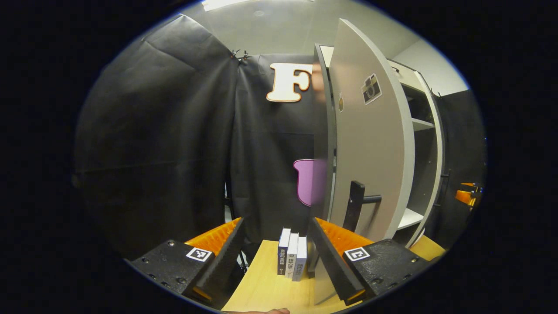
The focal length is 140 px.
> Tell me the distance from the viewpoint to the surface at (192, 174).
(A) 39.8 cm
(B) 21.5 cm
A
> In this photo, does the surface at (277, 104) lie less than 150 cm from the point the shot was taken from?
(A) Yes
(B) No
A
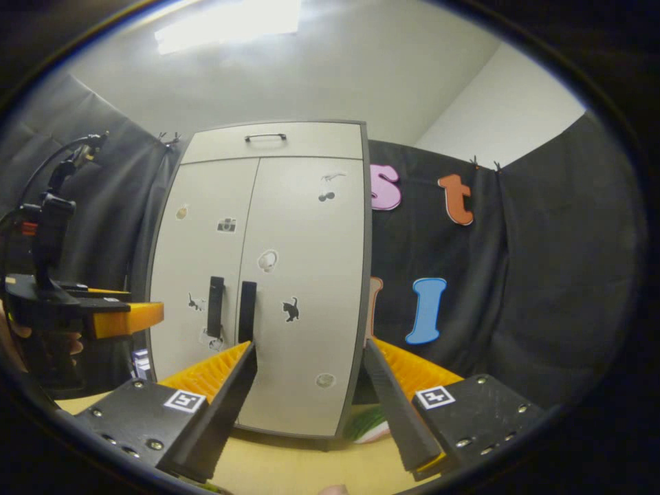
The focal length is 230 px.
> Tell me the distance from the viewpoint to the surface at (232, 167).
(A) 48.9 cm
(B) 24.2 cm
(C) 5.9 cm
(D) 12.0 cm
A
> In this photo, does the surface at (462, 137) lie less than 200 cm from the point the shot was taken from?
(A) No
(B) Yes
B
